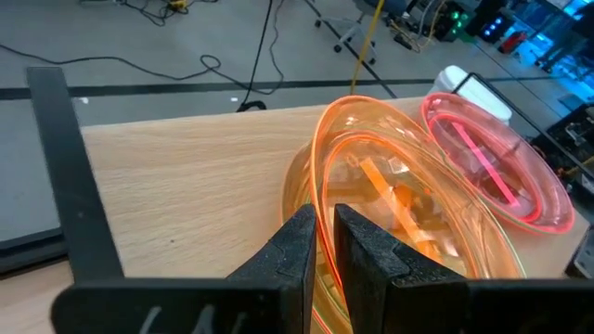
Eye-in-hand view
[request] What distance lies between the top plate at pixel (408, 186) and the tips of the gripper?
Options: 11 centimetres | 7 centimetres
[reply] 11 centimetres
